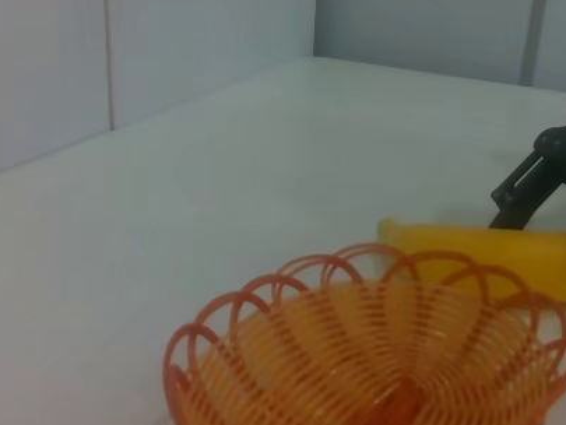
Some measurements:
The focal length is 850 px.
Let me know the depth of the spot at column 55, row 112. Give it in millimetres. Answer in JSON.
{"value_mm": 615}
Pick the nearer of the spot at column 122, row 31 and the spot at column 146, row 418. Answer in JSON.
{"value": "spot at column 146, row 418"}
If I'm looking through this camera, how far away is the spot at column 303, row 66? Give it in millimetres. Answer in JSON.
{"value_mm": 914}
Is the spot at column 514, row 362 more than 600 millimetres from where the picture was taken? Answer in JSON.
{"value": false}
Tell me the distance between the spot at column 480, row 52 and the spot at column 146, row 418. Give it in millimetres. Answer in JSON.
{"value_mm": 657}
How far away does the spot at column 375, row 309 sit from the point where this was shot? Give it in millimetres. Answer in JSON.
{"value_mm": 371}
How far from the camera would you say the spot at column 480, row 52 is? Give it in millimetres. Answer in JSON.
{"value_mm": 894}
